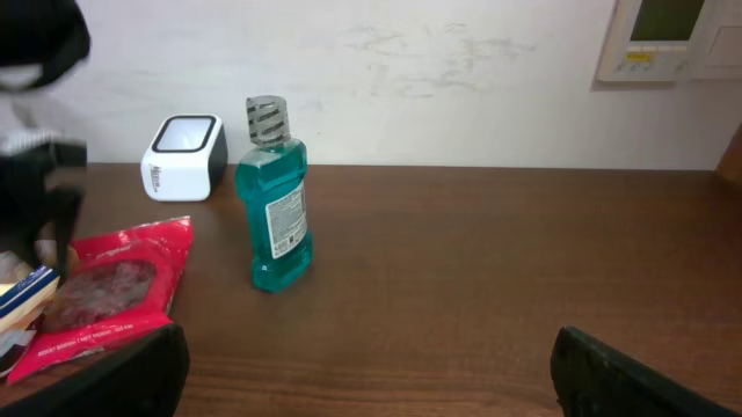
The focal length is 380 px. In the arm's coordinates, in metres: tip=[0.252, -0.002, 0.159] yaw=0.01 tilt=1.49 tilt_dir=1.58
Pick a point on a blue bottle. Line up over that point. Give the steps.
Blue bottle: pixel (271, 168)
Where the gripper would land: below the image
Error right in the image ≈ -0.078 m
Error up in the image ≈ 0.212 m
Image right, in the arm's axes = (cos(yaw), sin(yaw)) = (cos(0.01), sin(0.01)) = (1.000, 0.010)
Image up, in the arm's axes = (-sin(yaw), cos(yaw)) = (-0.010, 1.000)
Move = error right × image right + error up × image up = -0.078 × (1.000, 0.010) + 0.212 × (-0.010, 1.000) = (-0.080, 0.211) m
Target = tip + move = (0.252, -0.002) + (-0.080, 0.211) = (0.172, 0.209) m
Distance to move = √((-0.080)² + 0.211²) = 0.226 m
Already lined up (within 0.02 m)? 0.226 ≥ 0.02, so no
